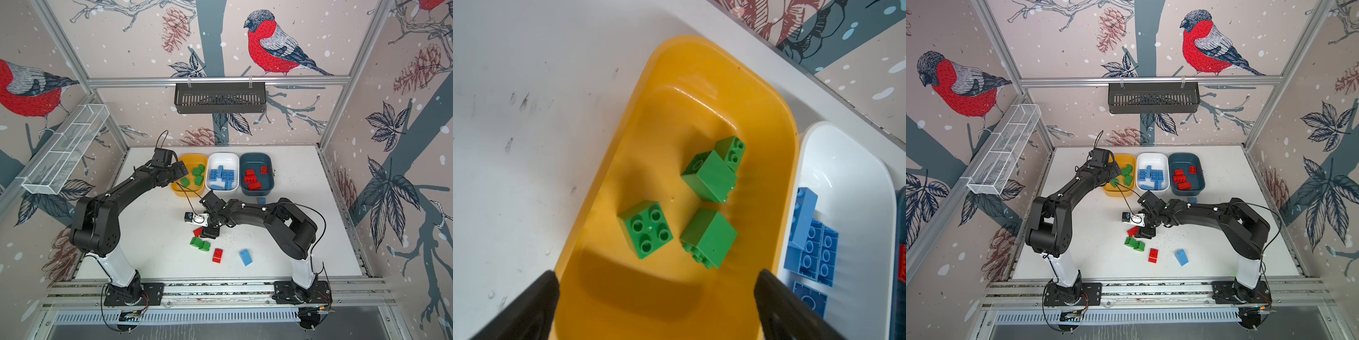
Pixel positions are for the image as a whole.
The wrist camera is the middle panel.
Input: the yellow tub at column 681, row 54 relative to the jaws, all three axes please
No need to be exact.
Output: right: 1 in; up: 3 in; forward: 6 in
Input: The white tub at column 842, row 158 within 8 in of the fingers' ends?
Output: nope
